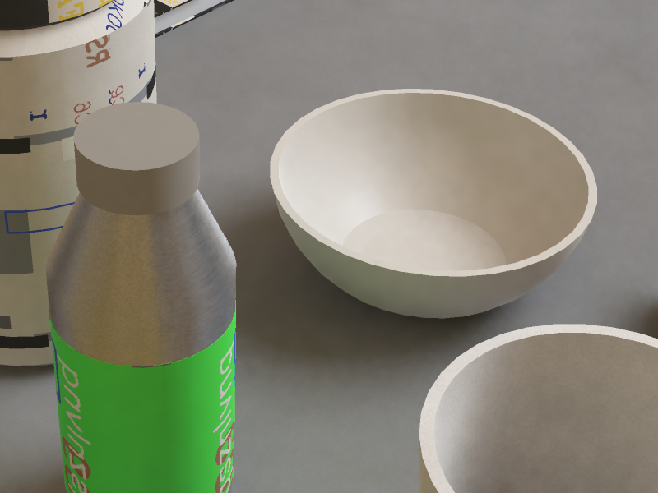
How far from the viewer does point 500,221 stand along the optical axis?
1.743 feet

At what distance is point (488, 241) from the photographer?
0.528 meters

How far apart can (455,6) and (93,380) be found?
372 millimetres

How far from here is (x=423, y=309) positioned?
469 mm

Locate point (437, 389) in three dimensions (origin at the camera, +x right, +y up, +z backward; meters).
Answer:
(0.023, -0.030, -0.303)

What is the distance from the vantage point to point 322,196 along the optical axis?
1.724 feet

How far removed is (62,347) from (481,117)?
0.225 metres

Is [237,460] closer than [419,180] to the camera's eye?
Yes

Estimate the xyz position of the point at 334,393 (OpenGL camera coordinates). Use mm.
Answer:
(2, -48, -466)

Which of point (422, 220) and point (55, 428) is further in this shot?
point (422, 220)

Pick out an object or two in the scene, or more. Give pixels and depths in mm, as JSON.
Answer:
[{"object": "bottle", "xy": [143, 312], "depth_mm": 348}]

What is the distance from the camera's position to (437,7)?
680 millimetres

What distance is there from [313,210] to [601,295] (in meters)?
0.108

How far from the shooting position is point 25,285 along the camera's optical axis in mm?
440

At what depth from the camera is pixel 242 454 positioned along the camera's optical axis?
442 mm

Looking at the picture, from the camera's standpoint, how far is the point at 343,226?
527 millimetres

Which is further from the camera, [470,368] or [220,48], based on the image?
[220,48]

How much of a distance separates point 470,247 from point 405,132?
0.052m
